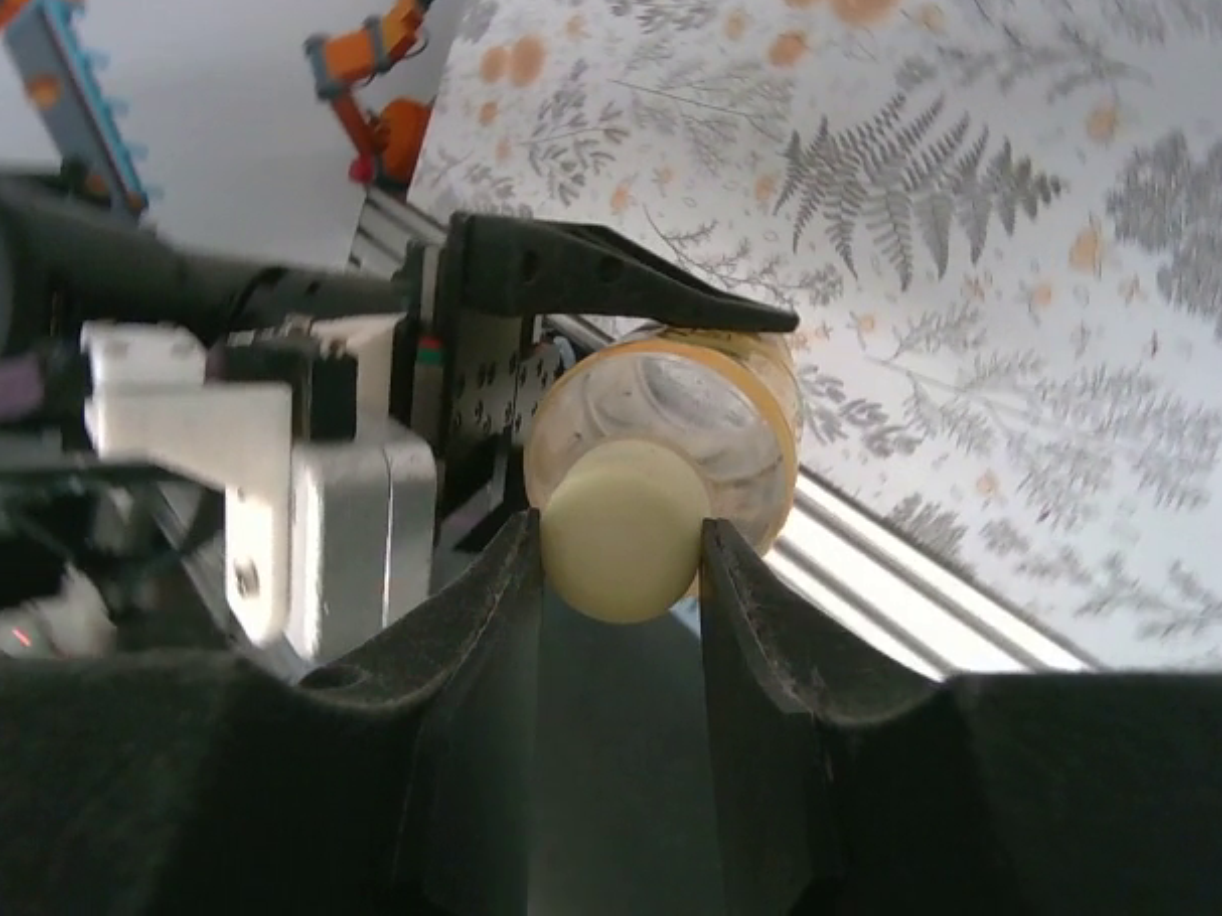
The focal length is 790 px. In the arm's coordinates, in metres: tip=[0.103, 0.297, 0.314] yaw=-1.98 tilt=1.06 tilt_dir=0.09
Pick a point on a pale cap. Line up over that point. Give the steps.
Pale cap: pixel (617, 530)
Going straight down, the gripper lands at: (626, 531)
Offset right in the picture ≈ 0.007 m
Offset up in the picture ≈ 0.002 m
Picture right, in the arm's axes = (cos(yaw), sin(yaw)) = (cos(-1.98), sin(-1.98)) = (-0.398, -0.917)
Picture up, in the arm's axes = (-sin(yaw), cos(yaw)) = (0.917, -0.398)
Move = offset right * picture right + offset up * picture up = 0.007 * (-0.398, -0.917) + 0.002 * (0.917, -0.398) = (-0.001, -0.007) m
Goal = tip + move = (0.103, 0.297) + (-0.001, -0.007) = (0.102, 0.290) m
Distance to move = sqrt((-0.001)^2 + (-0.007)^2) = 0.007 m
Lined up before moving (within 0.02 m)? 0.007 < 0.02, so yes
